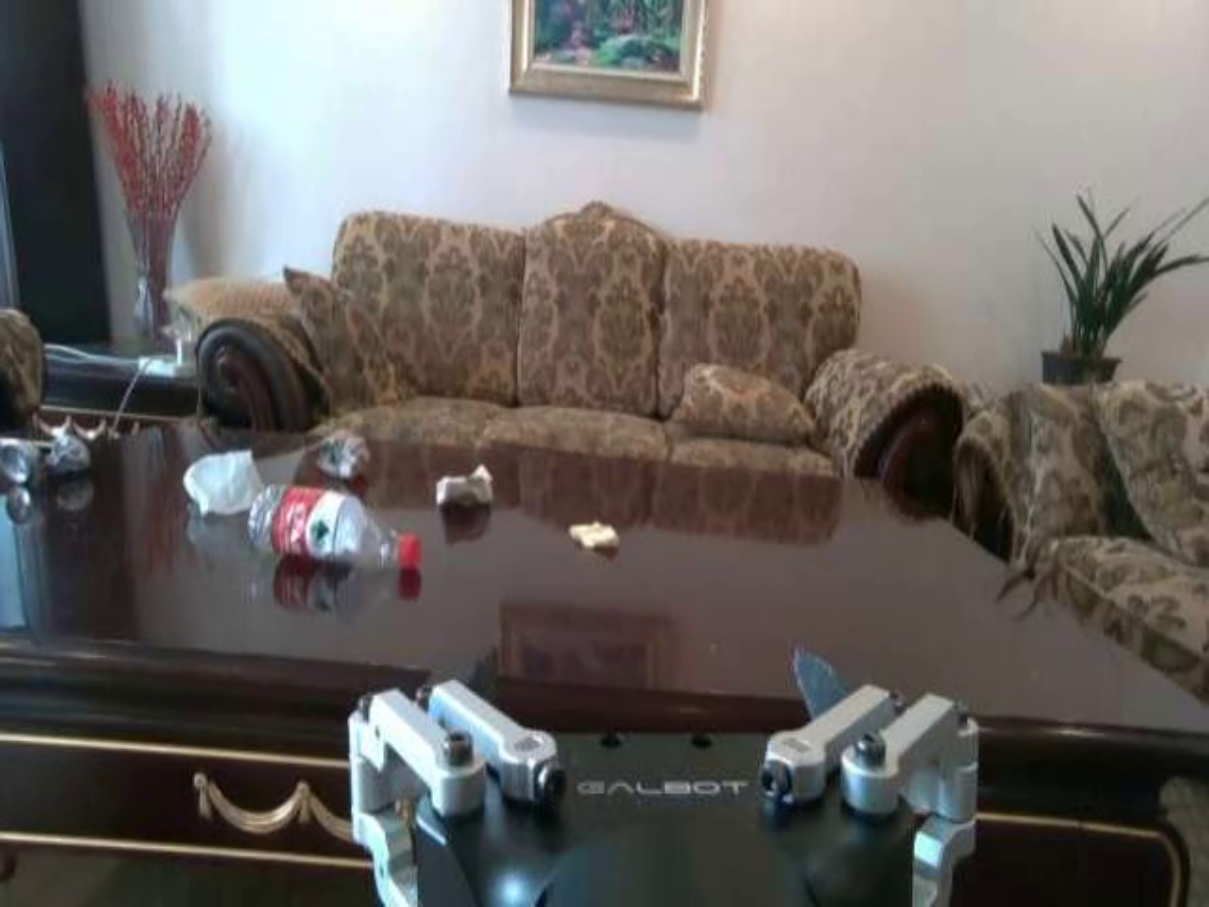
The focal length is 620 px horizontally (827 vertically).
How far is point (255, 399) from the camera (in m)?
1.821
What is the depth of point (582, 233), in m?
2.350
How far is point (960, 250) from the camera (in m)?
2.521
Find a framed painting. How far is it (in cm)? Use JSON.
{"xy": [635, 51], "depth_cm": 247.8}
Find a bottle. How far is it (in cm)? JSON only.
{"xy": [316, 524], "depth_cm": 77.0}
